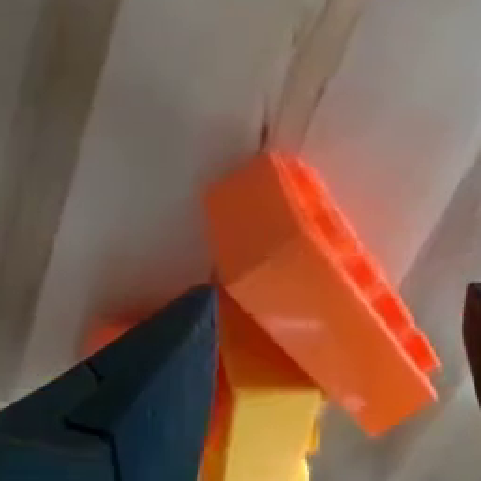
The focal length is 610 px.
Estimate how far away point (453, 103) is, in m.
0.14
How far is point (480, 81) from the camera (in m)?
0.13
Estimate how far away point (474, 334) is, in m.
0.10
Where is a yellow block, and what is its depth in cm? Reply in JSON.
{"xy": [264, 418], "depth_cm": 12.5}
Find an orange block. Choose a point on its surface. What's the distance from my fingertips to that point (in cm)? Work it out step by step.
Where the fingertips would meet: pixel (349, 309), depth ≈ 10.9 cm
Orange block: pixel (298, 270), depth ≈ 10.9 cm
Ahead = object depth − fingertip depth = 10.9 − 10.9 = 0.0 cm
Right of the fingertips ≈ -0.9 cm
Down from the fingertips ≈ -0.7 cm
Straight-line distance = √(ahead² + right² + down²) = √(0.0² + (-0.9)² + (-0.7)²) = 1.1 cm
